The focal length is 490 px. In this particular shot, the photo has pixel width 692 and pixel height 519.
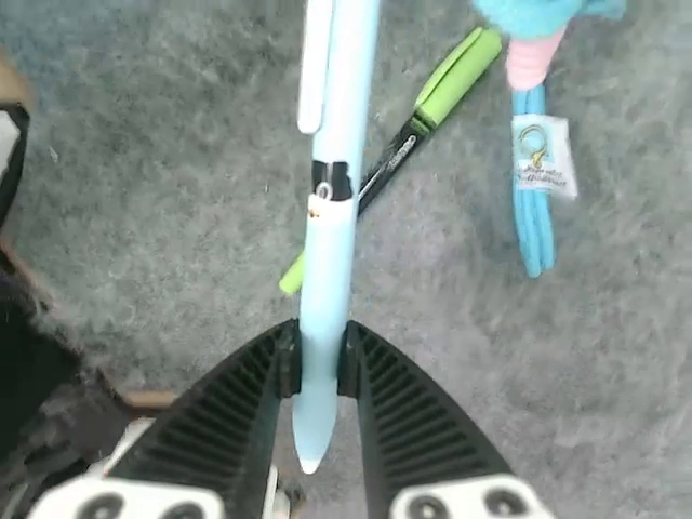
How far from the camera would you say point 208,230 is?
22.4 centimetres

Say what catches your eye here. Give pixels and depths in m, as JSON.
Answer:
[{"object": "green marker", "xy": [449, 81], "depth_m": 0.198}, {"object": "pale blue pen", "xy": [330, 207], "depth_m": 0.115}]

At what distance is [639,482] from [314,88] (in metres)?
0.306

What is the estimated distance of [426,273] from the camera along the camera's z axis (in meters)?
0.236

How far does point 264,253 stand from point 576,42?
0.162 meters

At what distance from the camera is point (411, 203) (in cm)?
22.3

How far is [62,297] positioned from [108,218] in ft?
0.158

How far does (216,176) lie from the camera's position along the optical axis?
21.5 cm

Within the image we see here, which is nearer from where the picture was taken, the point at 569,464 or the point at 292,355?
the point at 292,355

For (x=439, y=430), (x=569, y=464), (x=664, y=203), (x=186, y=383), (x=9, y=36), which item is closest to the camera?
(x=439, y=430)

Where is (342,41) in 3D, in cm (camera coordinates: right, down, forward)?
(-0.3, -4.6, 10.3)

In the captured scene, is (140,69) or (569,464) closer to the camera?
(140,69)

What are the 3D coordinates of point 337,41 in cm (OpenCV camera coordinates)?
(-0.4, -4.6, 10.3)

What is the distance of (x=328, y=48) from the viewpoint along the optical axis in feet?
0.339

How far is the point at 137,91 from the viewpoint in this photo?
20.2 cm

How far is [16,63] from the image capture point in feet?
0.641

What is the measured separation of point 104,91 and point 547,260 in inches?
8.20

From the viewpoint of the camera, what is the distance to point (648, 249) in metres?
0.236
